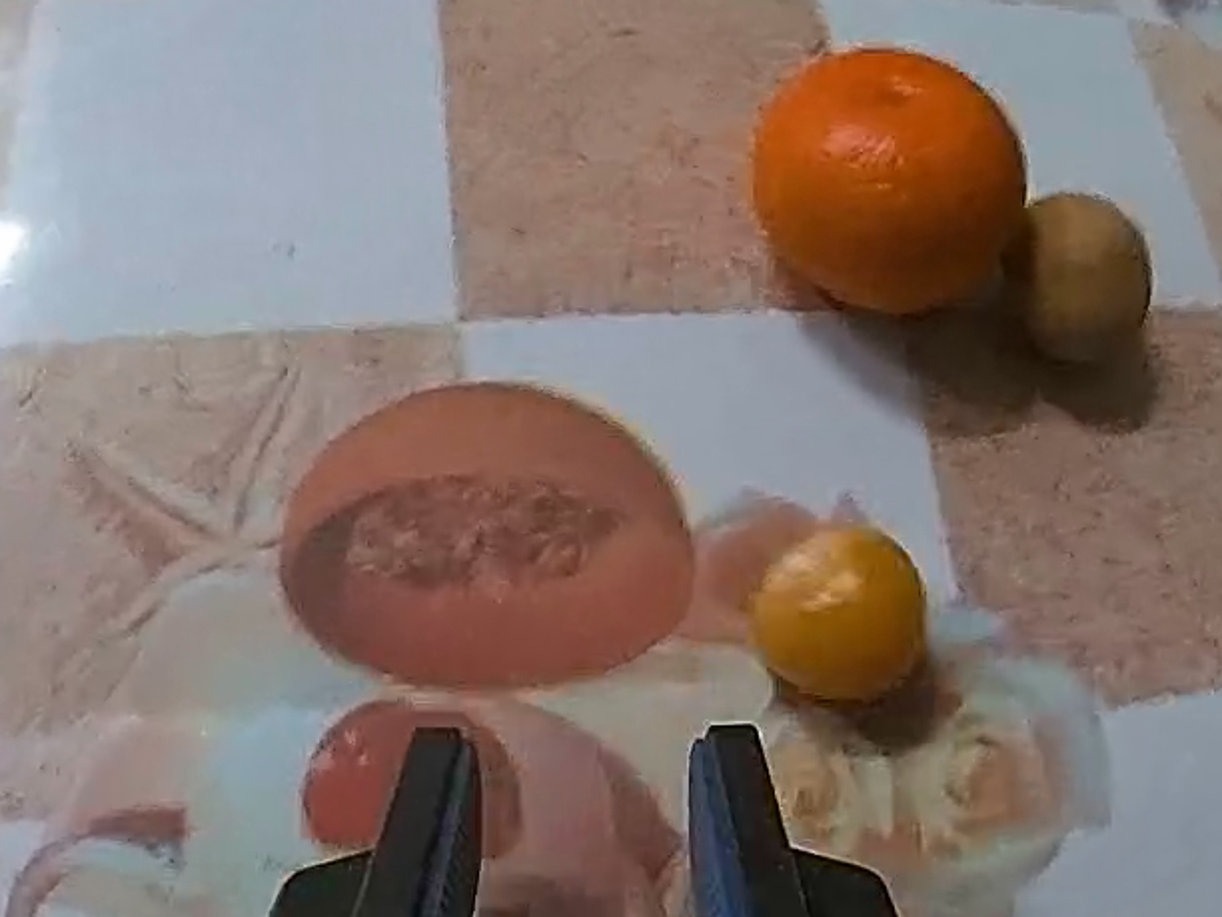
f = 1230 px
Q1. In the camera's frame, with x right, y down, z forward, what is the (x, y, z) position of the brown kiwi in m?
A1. (0.071, -0.025, 0.167)

